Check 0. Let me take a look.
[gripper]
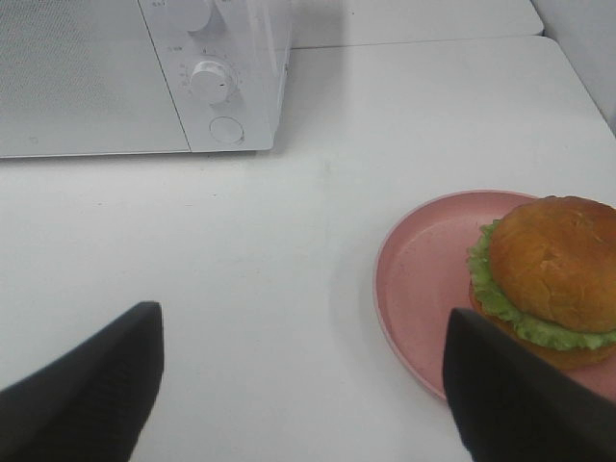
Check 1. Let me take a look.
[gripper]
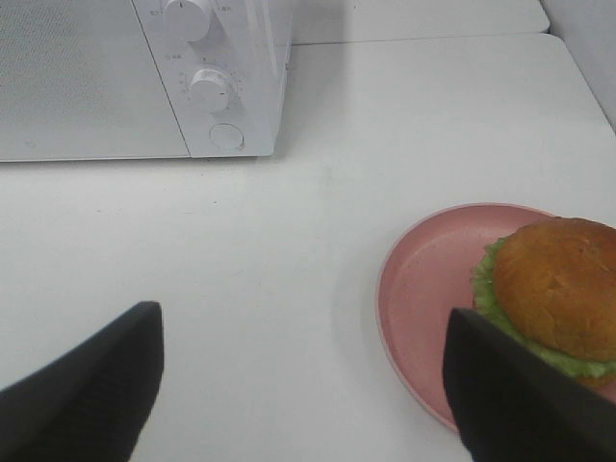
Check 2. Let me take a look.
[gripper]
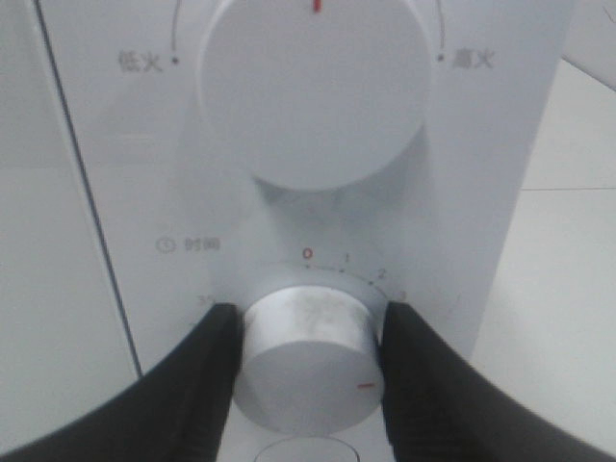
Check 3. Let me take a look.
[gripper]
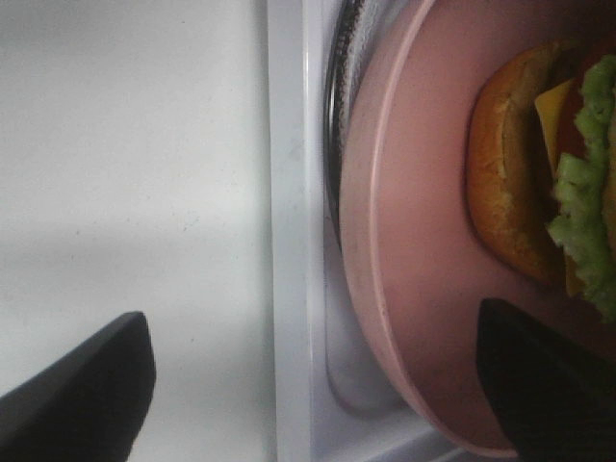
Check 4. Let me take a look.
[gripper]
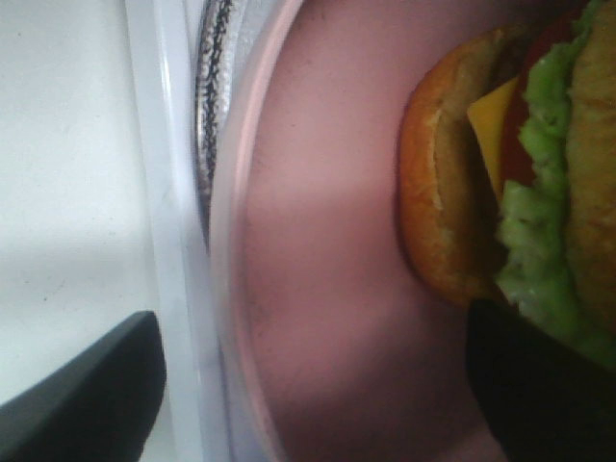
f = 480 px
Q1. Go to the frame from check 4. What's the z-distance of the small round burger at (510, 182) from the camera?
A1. about 12.3 centimetres

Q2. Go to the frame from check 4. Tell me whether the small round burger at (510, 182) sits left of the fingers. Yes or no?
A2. no

